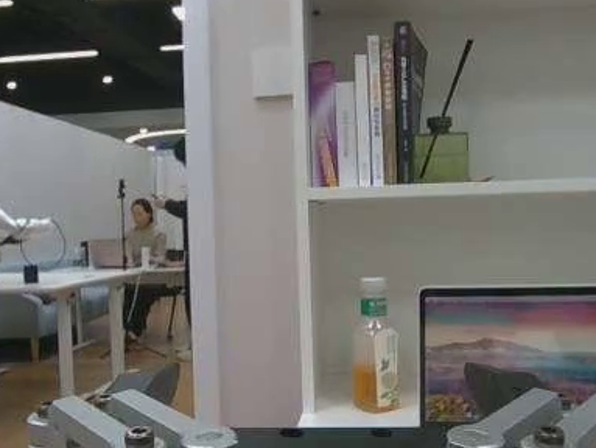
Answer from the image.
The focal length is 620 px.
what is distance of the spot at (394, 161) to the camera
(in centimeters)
About 97 centimeters
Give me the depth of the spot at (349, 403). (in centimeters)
About 98 centimeters
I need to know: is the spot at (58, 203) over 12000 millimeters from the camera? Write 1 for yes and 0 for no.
0
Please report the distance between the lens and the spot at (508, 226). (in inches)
About 44 inches
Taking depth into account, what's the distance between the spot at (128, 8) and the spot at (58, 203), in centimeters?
About 245 centimeters
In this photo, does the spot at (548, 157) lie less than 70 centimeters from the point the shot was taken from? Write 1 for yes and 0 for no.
0
